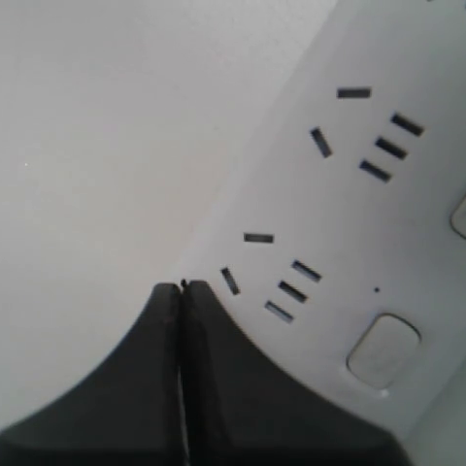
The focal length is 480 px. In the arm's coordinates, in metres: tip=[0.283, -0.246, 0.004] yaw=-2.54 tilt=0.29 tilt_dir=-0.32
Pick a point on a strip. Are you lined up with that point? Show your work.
Strip: pixel (376, 171)
Where the gripper would land: (197, 308)
Gap right in the image: about 0.040 m
Gap up in the image: about 0.043 m
Image right, in the arm's axes = (cos(yaw), sin(yaw)) = (cos(-2.54), sin(-2.54)) = (-0.824, -0.566)
Image up, in the arm's axes = (-sin(yaw), cos(yaw)) = (0.566, -0.824)
Move = gap right * image right + gap up * image up = 0.040 * (-0.824, -0.566) + 0.043 * (0.566, -0.824) = (-0.009, -0.058) m
Goal = tip + move = (0.283, -0.246) + (-0.009, -0.058) = (0.274, -0.304) m
Length of the move = sqrt((-0.009)^2 + (-0.058)^2) = 0.059 m
Lined up (within 0.02 m)? 0.059 >= 0.02, so no
